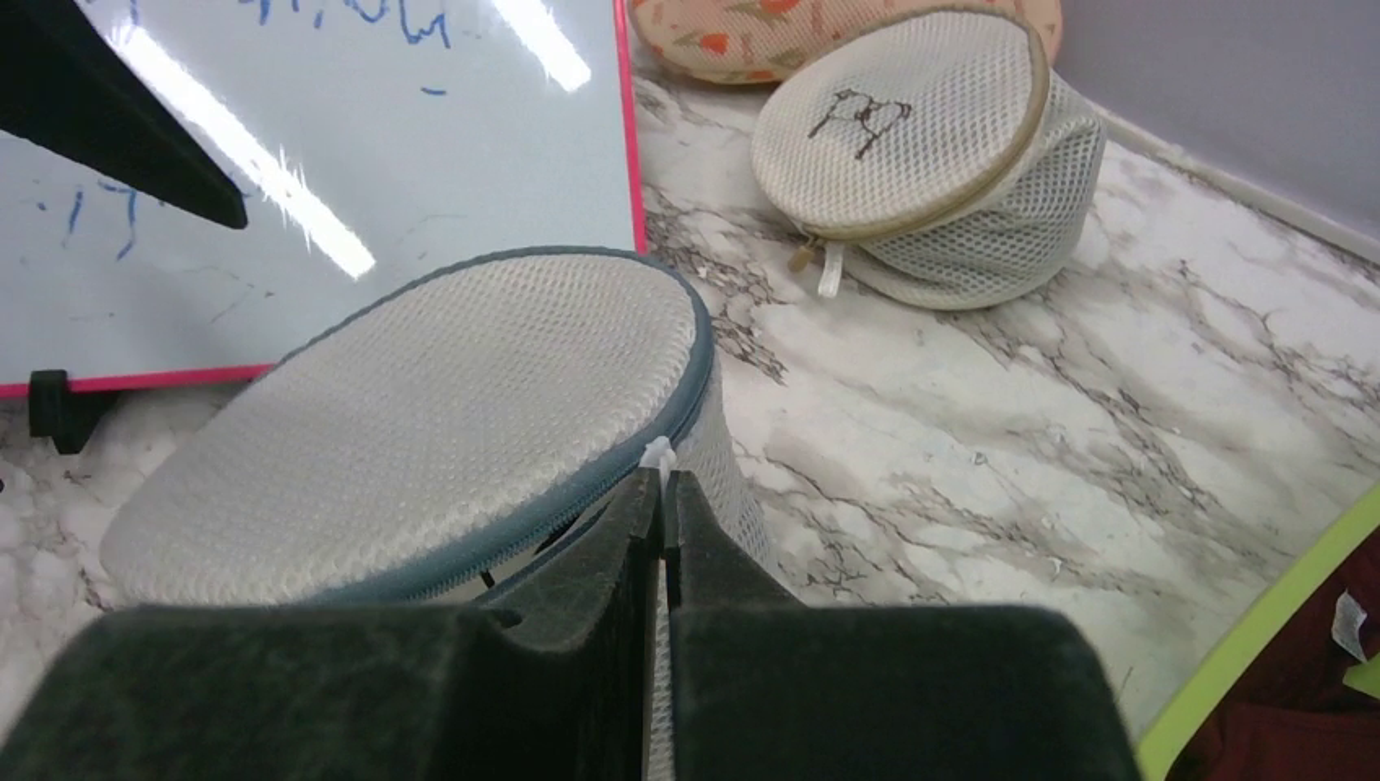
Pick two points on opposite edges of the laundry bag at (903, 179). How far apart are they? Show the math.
Real span ≈ 16.1 cm
Edges: (796, 225), (1087, 103)
Span in pixels = √((1087 - 796)² + (225 - 103)²) = 316 px
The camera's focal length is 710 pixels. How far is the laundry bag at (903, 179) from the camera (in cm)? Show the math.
Depth = focal length × real span / span in pixels = 710 × 16.1 / 316 = 36.2 cm
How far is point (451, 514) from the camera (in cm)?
14.4
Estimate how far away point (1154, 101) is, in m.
0.49
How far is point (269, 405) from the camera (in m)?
0.20
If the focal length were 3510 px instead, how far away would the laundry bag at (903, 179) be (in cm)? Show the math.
Depth = focal length × real span / span in pixels = 3510 × 16.1 / 316 = 178.8 cm
